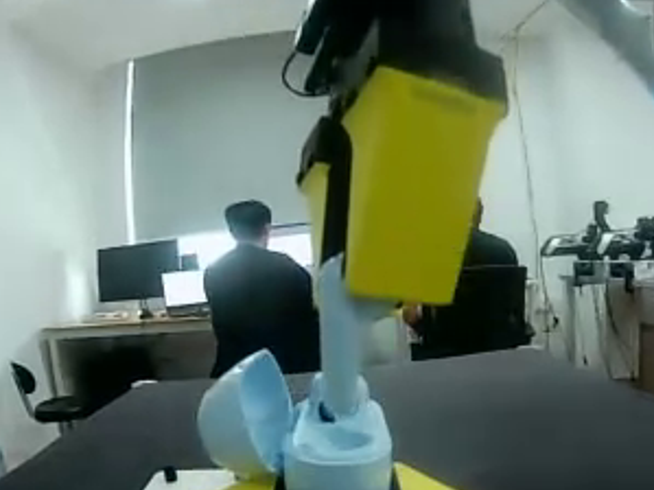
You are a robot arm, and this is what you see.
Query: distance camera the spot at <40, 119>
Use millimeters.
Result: 2279 mm
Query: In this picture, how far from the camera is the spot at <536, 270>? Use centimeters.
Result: 269.4 cm
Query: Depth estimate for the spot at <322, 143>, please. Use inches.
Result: 4.4 in
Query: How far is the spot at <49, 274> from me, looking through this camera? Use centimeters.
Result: 229.4 cm
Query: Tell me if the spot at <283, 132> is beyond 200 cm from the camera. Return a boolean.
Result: true
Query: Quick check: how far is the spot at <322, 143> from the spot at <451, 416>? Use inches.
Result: 16.1 in
